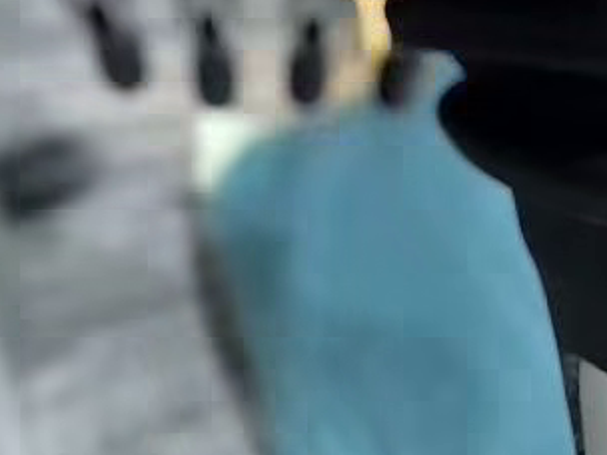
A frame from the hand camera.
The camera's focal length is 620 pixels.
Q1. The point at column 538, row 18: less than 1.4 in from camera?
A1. no

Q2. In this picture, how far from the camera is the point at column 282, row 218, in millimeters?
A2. about 513 mm

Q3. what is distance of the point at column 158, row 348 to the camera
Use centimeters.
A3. about 59.9 cm

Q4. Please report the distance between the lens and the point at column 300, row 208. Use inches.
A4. about 19.9 in

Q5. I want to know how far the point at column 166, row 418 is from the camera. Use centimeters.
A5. about 59.5 cm

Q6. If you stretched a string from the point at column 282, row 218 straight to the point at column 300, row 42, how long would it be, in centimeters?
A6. about 33.0 cm

